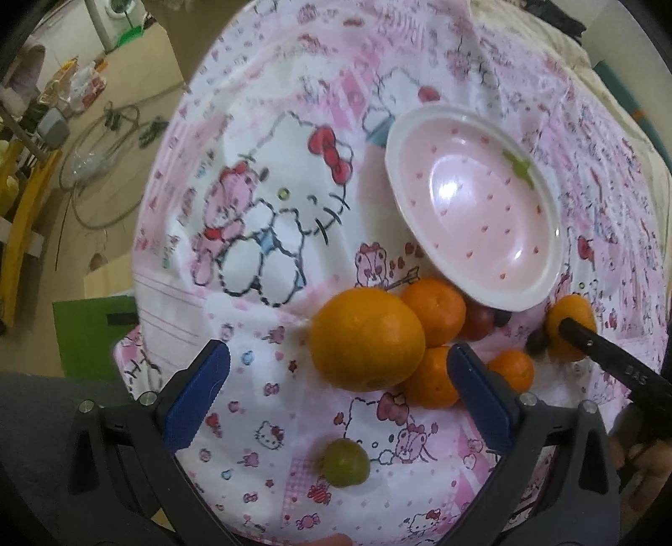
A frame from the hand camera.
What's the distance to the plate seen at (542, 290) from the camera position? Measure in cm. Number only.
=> 16.6
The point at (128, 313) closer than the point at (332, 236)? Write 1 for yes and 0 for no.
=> 0
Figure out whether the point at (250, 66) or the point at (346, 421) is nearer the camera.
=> point at (346, 421)
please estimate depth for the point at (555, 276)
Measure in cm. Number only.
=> 17.1
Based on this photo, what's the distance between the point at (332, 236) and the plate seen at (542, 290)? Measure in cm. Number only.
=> 17.9
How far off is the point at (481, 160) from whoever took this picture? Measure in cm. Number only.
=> 21.7
